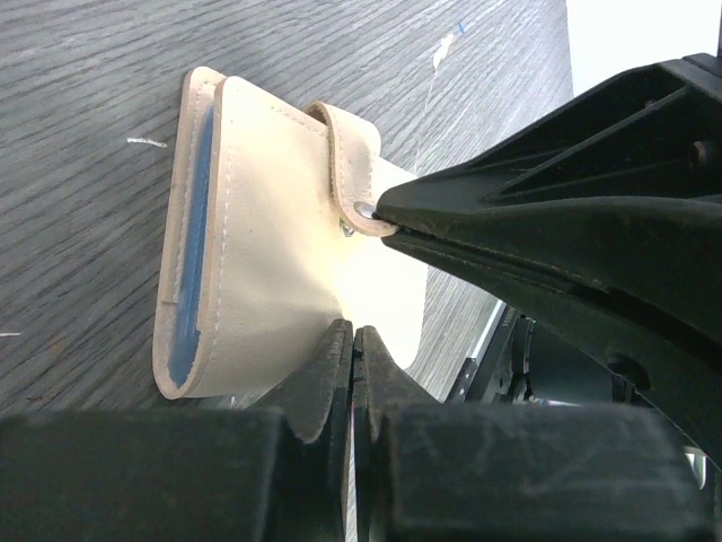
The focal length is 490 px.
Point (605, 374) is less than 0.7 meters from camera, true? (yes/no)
Yes.

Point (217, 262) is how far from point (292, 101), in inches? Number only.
2.5

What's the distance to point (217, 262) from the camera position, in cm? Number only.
10.8

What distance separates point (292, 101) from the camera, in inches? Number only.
5.8

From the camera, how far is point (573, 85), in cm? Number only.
48.7

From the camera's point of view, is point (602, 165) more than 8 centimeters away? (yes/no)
Yes.

